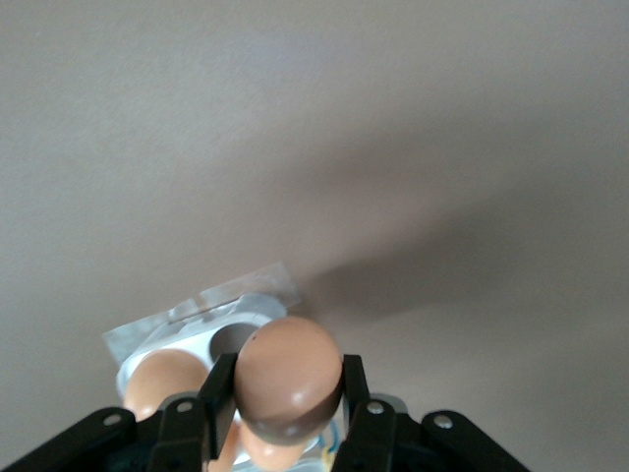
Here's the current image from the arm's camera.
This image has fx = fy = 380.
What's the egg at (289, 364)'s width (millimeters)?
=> 39 millimeters
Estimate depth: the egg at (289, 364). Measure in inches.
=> 5.4 inches
